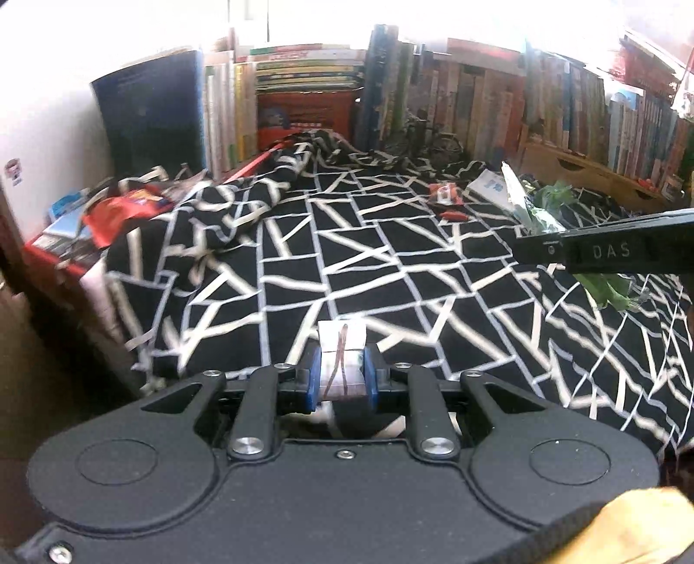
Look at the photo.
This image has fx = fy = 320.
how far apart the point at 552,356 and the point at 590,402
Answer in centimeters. ~6.4 cm
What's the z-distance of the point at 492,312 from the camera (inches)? 12.3 in or so.
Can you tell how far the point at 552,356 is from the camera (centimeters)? 26.7 cm, roughly.
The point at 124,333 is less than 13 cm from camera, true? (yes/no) no
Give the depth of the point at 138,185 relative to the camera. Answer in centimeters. Its depth is about 35.1 cm.
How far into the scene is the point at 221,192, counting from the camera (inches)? I'd say 14.9 in.
